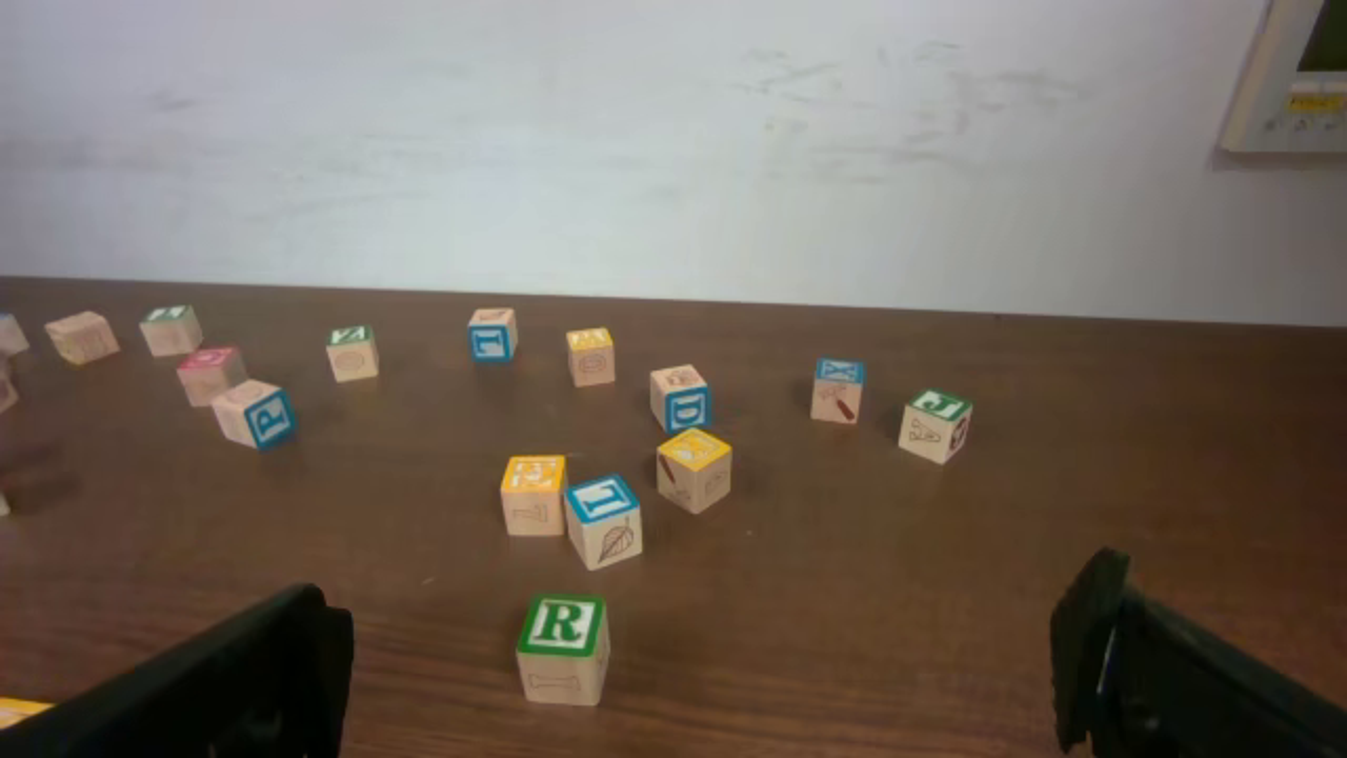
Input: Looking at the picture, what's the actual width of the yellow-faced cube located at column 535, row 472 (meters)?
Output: about 0.031 m
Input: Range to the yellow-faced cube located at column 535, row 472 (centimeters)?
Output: about 35.9 cm
